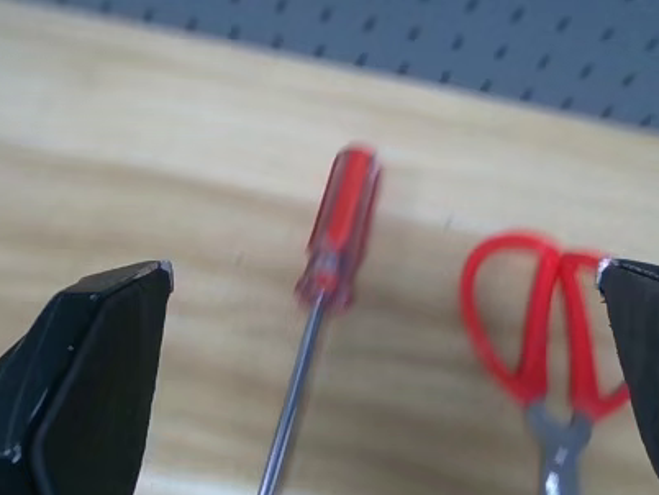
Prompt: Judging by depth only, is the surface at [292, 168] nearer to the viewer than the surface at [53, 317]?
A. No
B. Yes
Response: A

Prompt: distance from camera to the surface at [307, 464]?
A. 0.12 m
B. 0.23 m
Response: B

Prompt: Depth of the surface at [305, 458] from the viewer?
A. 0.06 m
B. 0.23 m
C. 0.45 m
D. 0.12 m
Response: B

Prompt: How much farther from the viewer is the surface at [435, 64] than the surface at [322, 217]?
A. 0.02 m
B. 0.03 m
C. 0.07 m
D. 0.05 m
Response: C

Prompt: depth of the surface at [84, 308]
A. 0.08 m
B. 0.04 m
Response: A

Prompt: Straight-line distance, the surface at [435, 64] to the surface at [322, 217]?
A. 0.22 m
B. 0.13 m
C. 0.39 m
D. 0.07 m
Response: B

